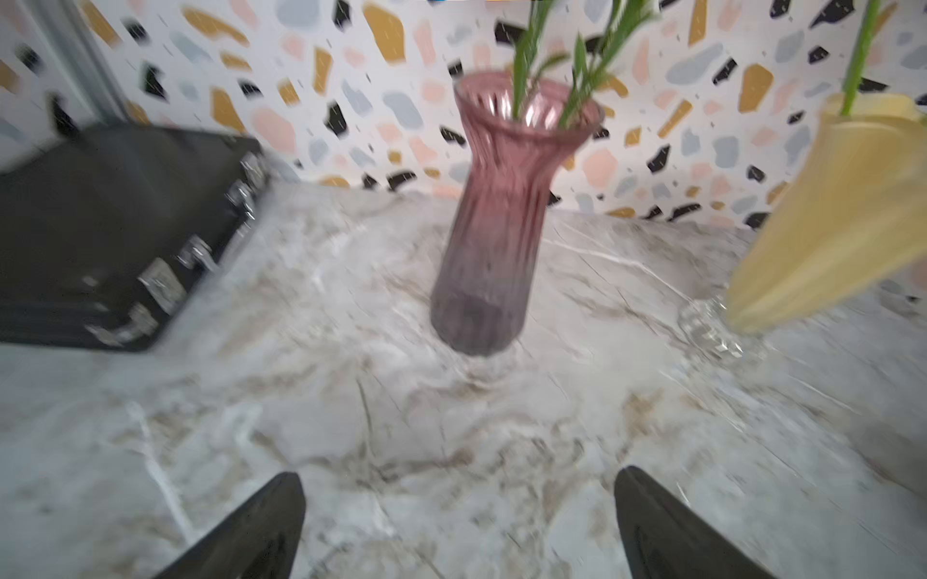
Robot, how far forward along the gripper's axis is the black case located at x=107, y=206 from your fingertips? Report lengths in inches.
10.2 inches
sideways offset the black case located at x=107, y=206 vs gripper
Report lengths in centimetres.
left 34.1 centimetres
